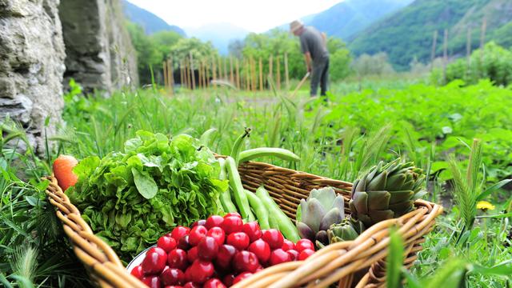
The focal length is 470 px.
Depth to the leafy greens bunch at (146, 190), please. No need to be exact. Around 70cm
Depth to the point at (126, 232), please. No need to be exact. Around 71cm
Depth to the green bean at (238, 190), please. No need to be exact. Around 85cm
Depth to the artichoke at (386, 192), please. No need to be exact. Around 64cm
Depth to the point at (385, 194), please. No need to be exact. Around 64cm
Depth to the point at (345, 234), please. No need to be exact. Around 65cm
